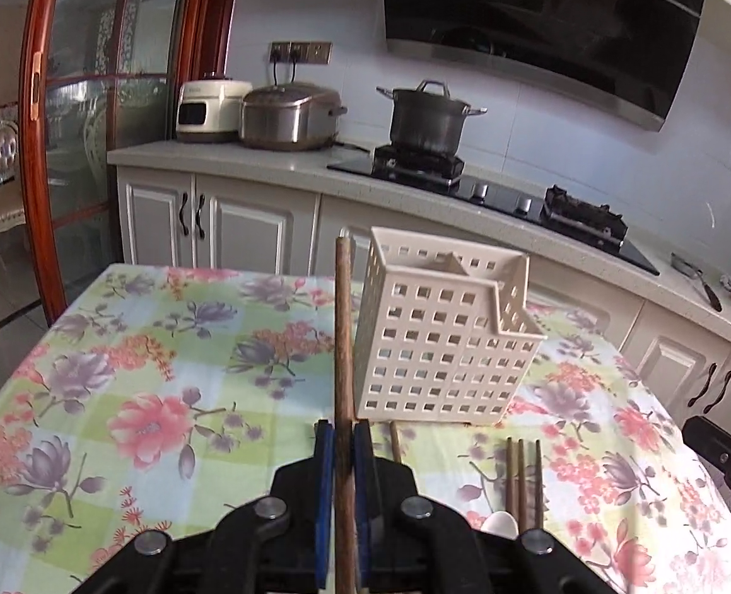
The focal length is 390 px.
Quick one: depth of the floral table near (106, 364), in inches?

13 inches

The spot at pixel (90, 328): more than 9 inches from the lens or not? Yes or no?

Yes

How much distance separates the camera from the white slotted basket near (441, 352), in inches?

12 inches

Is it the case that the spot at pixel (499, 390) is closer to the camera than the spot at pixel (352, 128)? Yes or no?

Yes

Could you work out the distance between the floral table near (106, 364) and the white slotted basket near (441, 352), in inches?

13 inches

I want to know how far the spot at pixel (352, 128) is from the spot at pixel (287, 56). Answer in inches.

16 inches

